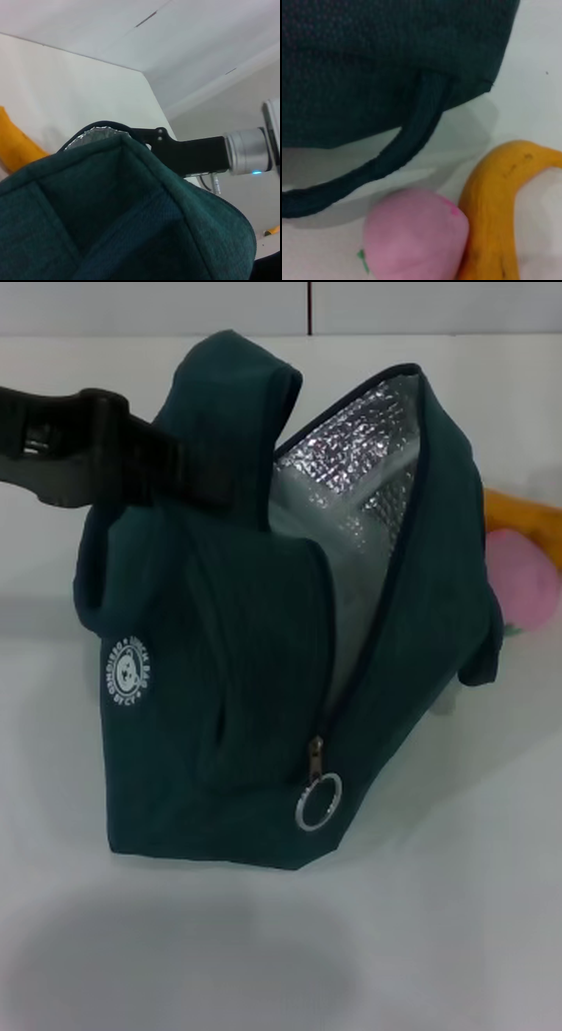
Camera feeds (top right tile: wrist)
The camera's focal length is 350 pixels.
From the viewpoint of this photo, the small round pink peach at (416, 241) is 8.1 in away.
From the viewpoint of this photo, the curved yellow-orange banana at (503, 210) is 9.1 in away.
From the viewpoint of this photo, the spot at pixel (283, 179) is 9.7 in away.
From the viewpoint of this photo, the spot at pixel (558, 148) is 12.1 in away.
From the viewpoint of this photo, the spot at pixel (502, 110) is 12.5 in away.
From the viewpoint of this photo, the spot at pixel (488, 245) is 8.5 in away.
